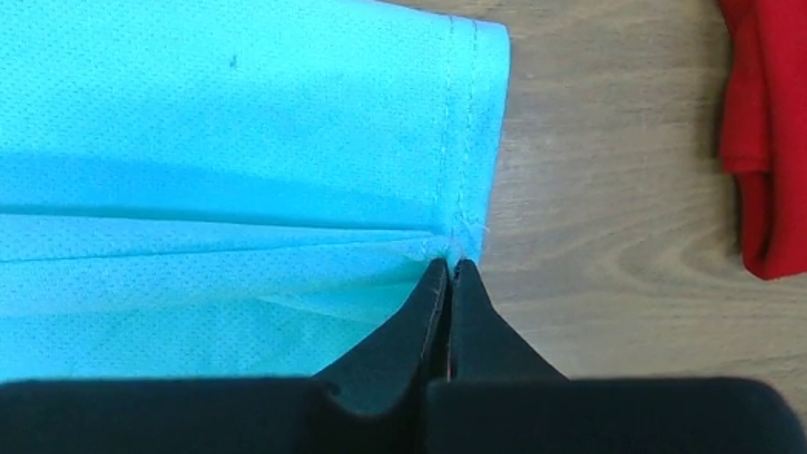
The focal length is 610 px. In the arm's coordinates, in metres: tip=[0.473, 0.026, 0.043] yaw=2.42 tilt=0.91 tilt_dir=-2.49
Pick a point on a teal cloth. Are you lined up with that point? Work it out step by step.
Teal cloth: pixel (230, 161)
Going straight down, the gripper lands at: (433, 264)
Offset right in the picture ≈ -0.053 m
Offset up in the picture ≈ 0.029 m
Picture right, in the arm's axes = (cos(yaw), sin(yaw)) = (cos(2.42), sin(2.42)) = (-0.751, 0.661)
Picture up, in the arm's axes = (-sin(yaw), cos(yaw)) = (-0.661, -0.751)
Move = offset right * picture right + offset up * picture up = -0.053 * (-0.751, 0.661) + 0.029 * (-0.661, -0.751) = (0.021, -0.057) m
Target = tip + move = (0.473, 0.026) + (0.021, -0.057) = (0.494, -0.031) m
Distance to move = sqrt(0.021^2 + (-0.057)^2) = 0.061 m
Lined up (within 0.02 m)? 0.061 >= 0.02, so no
